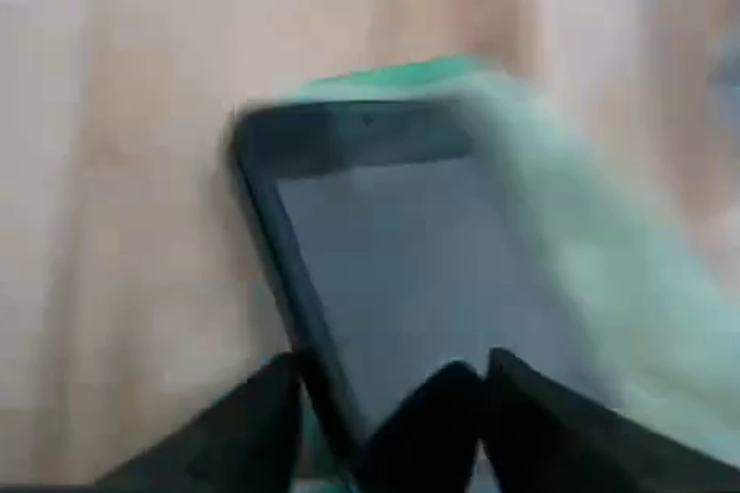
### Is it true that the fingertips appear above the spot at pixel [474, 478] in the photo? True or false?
true

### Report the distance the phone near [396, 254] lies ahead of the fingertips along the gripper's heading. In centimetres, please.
1.2

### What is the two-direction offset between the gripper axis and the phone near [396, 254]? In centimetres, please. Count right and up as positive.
(-0.1, 2.3)

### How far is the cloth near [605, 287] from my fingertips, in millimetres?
73

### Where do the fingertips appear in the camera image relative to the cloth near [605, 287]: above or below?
below

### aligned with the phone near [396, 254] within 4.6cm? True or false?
true

